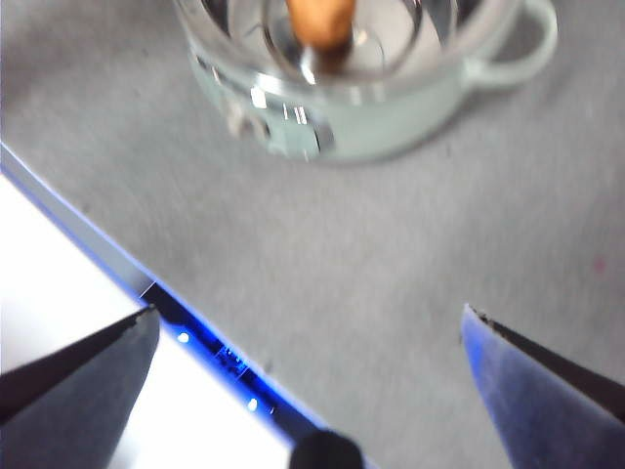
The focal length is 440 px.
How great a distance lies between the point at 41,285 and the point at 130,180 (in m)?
0.12

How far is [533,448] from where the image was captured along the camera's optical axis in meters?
0.10

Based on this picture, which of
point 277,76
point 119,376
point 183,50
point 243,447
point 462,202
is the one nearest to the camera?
point 119,376

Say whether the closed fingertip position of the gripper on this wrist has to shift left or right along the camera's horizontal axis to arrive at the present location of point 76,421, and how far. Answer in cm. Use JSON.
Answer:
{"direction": "left", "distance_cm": 4.8}

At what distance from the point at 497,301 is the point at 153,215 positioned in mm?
312

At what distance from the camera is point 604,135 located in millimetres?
393

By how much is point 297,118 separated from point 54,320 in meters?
0.28

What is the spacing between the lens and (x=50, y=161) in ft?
1.35

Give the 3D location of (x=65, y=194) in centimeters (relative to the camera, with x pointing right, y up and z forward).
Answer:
(-23.4, 3.5, 40.7)

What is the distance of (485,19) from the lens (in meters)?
0.28

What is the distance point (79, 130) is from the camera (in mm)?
417

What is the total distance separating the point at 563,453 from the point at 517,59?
1.320ft

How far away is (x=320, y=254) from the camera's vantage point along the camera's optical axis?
1.279 ft

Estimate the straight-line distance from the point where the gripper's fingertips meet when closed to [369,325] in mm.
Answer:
253

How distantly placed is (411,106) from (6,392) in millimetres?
280

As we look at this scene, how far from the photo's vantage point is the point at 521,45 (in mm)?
410

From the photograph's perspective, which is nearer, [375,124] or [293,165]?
[375,124]

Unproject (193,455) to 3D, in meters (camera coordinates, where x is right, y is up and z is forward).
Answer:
(-0.104, -0.184, 0.365)

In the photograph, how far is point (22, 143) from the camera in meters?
0.42

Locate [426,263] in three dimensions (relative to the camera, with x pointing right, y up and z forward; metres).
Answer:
(0.092, -0.026, 0.384)

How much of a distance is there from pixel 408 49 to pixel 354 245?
0.18 meters

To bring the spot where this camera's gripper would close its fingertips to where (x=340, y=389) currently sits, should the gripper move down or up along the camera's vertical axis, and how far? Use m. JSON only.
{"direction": "down", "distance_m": 0.105}

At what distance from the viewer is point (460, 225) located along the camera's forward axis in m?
0.39

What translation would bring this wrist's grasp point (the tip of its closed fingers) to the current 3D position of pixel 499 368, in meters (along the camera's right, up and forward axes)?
(0.045, -0.008, -0.023)

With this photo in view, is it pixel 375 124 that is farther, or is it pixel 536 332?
pixel 536 332

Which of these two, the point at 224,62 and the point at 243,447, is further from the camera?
the point at 243,447

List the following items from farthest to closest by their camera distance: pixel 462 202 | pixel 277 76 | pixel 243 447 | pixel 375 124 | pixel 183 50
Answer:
pixel 183 50 > pixel 462 202 > pixel 243 447 > pixel 375 124 > pixel 277 76
